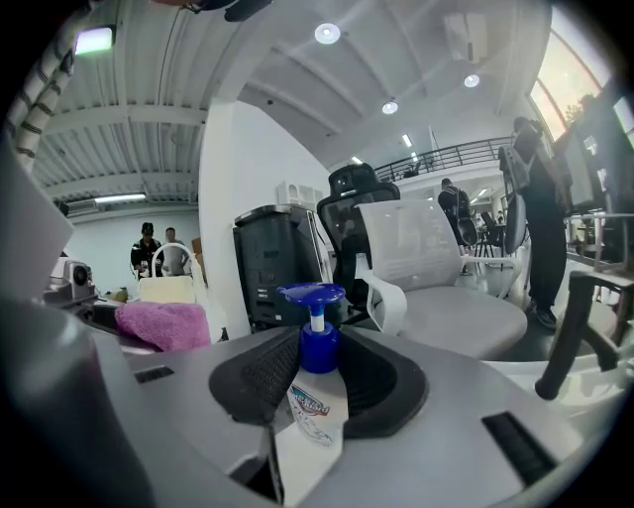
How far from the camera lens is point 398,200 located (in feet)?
2.235

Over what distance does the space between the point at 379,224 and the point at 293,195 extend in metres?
2.108

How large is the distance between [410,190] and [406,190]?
0.146m

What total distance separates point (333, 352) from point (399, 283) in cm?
63.7

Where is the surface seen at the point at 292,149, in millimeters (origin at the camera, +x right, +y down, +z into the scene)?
(-524, -2186, 2743)

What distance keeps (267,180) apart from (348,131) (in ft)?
16.835

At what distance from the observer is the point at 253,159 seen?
2092 millimetres

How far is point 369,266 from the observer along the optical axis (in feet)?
2.746

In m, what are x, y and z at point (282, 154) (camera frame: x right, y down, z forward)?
(-0.675, -1.922, 2.545)

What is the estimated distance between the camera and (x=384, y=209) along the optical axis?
0.668 metres

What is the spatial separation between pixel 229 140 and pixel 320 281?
150.3 cm

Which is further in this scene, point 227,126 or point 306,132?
point 306,132

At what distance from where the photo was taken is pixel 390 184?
2.337 ft

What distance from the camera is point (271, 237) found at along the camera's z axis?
3.237 ft

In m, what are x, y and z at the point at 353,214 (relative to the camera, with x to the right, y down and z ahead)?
(0.202, -0.223, 0.827)

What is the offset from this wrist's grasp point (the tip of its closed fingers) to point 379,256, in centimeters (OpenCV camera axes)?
(26.4, -4.2, 48.7)

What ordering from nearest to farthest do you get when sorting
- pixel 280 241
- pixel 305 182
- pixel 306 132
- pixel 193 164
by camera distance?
1. pixel 280 241
2. pixel 193 164
3. pixel 305 182
4. pixel 306 132

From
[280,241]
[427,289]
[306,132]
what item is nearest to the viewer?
[427,289]

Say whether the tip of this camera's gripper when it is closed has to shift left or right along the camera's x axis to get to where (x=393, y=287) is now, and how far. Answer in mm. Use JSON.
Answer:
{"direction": "right", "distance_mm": 189}

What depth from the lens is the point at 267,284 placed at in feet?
3.331

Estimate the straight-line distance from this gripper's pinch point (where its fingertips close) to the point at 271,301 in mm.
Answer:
999

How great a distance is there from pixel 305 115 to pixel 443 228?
624.1 centimetres

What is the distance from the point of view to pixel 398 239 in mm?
616

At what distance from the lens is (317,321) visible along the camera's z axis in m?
0.089

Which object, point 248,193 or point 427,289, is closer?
point 427,289

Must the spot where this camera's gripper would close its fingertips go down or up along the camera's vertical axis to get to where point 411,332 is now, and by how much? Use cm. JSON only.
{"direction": "down", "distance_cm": 16.1}

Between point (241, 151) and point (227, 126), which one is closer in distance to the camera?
point (227, 126)
